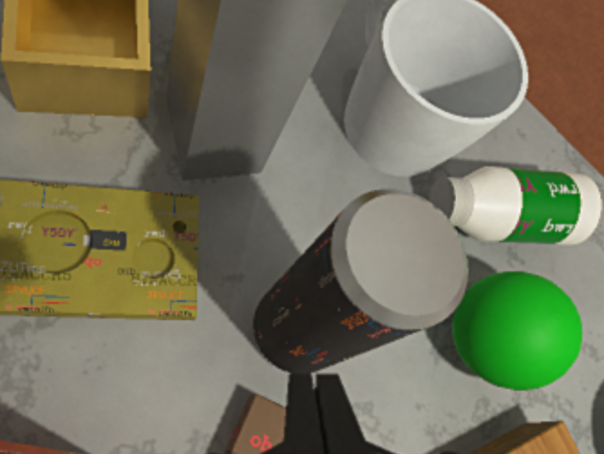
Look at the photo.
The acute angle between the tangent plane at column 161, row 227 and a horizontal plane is 0 degrees.
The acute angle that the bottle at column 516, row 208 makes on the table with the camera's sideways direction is 4 degrees.
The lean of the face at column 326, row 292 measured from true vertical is 0 degrees.
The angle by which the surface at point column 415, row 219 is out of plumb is 90 degrees.
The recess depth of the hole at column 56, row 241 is 0.5 cm.
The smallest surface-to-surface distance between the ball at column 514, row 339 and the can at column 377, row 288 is 5.9 cm.
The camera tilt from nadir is 28 degrees.
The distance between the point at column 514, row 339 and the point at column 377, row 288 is 13.4 cm.
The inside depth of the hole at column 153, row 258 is 0.5 cm.
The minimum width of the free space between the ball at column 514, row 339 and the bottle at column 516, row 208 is 2.6 cm.
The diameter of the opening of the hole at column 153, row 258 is 2.3 cm.
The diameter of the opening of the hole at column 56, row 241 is 3.6 cm.
